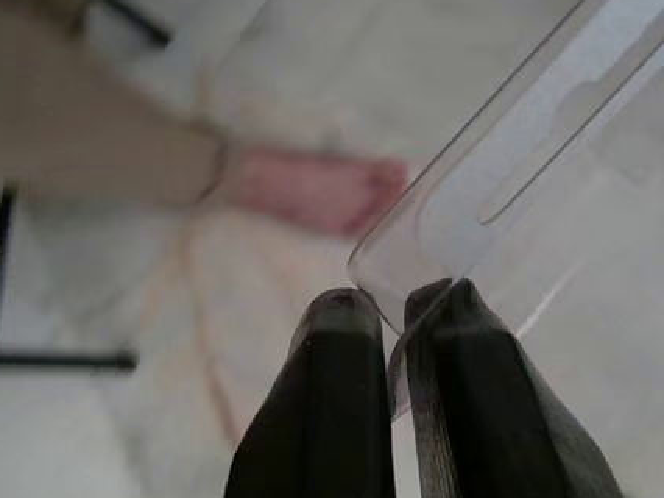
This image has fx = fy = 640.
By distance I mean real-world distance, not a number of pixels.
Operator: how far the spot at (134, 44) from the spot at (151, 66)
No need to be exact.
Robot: About 43 mm.
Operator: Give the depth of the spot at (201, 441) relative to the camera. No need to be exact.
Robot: About 756 mm.
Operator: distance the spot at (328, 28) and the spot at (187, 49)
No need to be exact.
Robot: About 192 mm.
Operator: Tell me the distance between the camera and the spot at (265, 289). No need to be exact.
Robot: About 776 mm.
